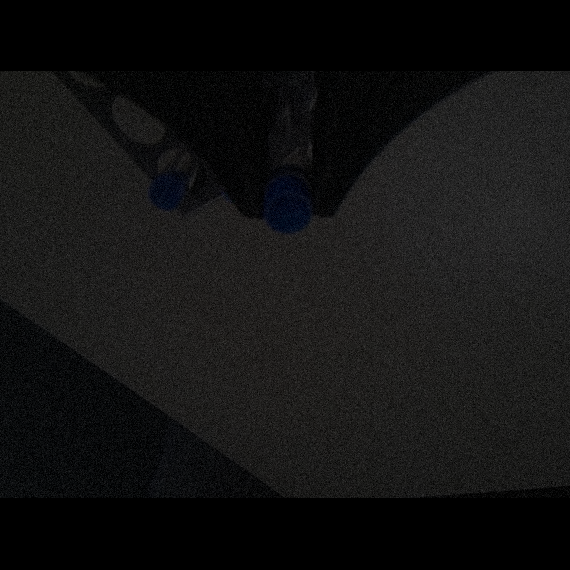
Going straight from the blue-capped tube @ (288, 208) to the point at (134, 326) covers 0.344 meters.
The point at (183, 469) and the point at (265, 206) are 0.951 meters apart.
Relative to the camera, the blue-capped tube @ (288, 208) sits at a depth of 0.114 meters.
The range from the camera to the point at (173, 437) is 0.951 meters.
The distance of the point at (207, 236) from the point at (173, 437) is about 0.733 meters.
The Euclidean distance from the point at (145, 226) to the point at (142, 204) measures 0.019 meters.
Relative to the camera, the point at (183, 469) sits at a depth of 0.953 meters.
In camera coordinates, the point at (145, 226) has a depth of 0.329 meters.
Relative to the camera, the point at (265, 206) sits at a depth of 0.108 meters.
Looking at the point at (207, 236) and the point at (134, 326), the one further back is the point at (134, 326).
